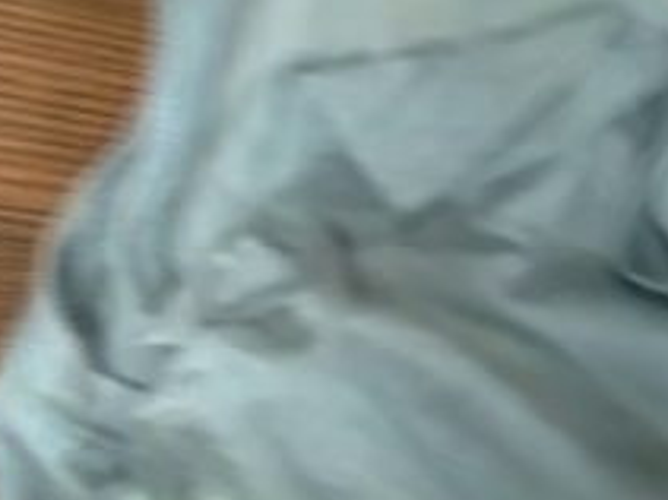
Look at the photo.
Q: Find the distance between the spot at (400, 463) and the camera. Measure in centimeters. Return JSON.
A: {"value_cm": 25.4}
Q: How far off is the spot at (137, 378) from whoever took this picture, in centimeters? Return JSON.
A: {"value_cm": 23.0}
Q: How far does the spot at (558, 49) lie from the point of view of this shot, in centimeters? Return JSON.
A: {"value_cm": 25.4}
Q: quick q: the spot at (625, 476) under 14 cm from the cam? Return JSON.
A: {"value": false}
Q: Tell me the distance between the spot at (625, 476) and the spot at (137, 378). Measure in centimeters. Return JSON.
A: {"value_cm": 13.2}
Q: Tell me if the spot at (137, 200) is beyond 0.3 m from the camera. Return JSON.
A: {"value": false}
